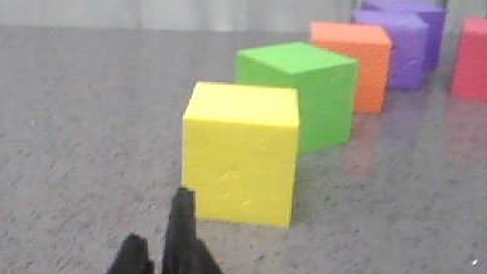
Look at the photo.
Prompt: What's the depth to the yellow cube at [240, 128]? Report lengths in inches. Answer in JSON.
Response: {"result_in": 12.5}

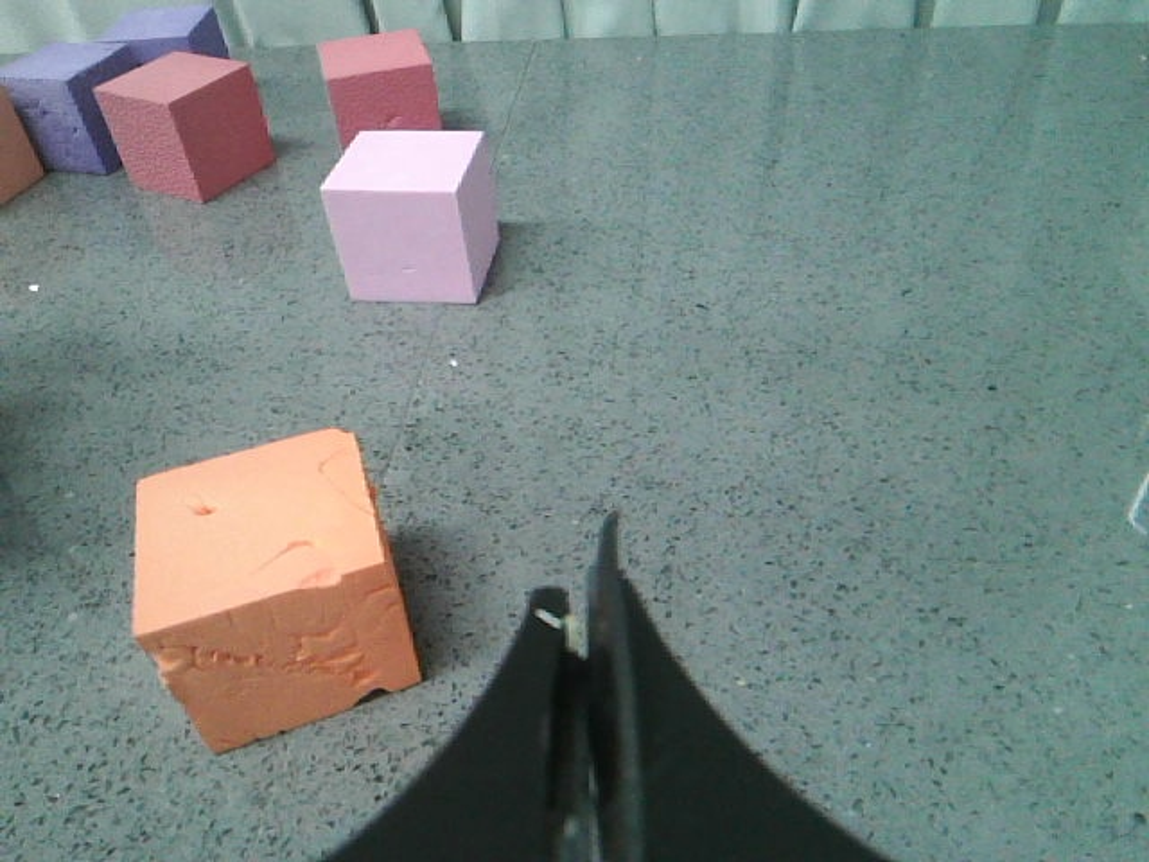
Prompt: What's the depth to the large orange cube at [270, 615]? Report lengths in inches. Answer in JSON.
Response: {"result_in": 9.2}

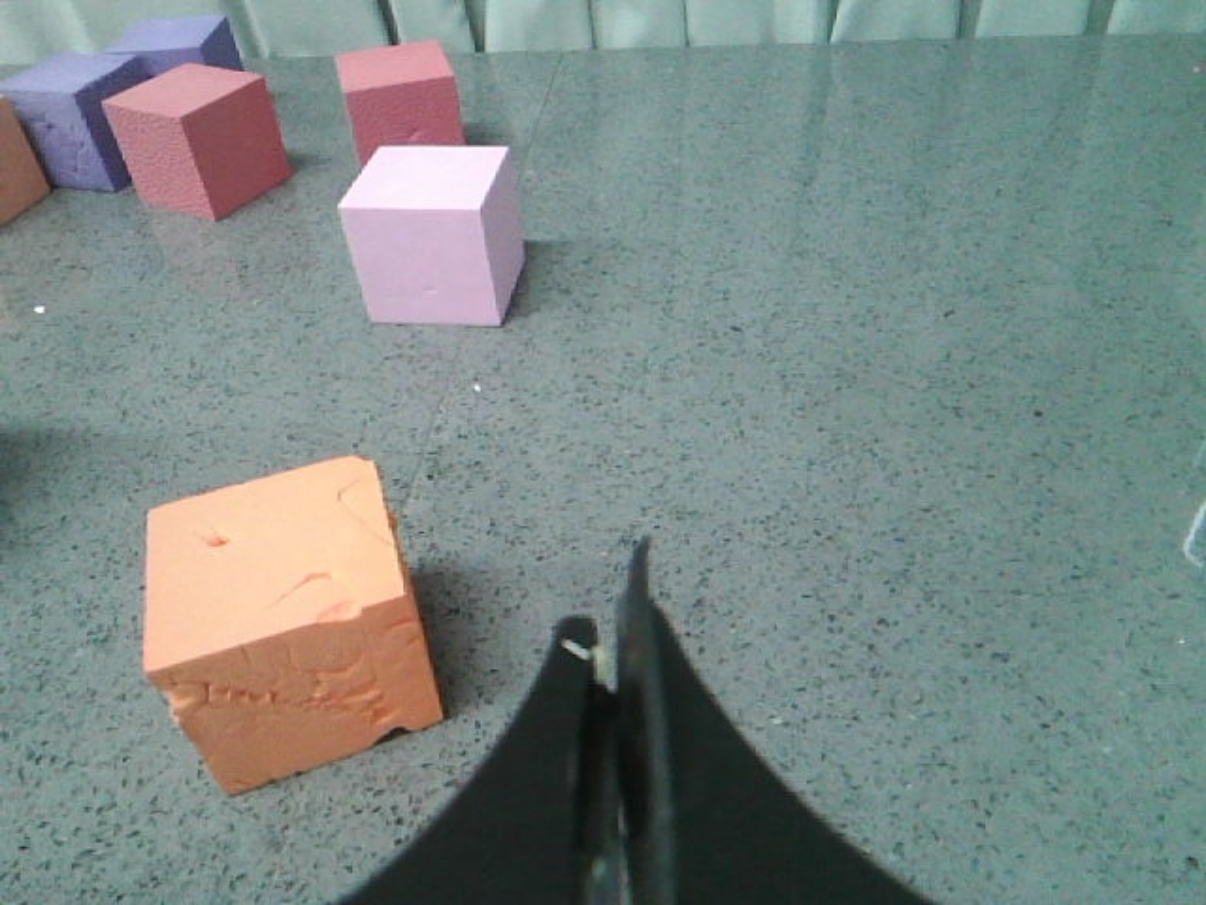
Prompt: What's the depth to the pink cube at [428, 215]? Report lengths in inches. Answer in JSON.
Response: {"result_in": 15.4}

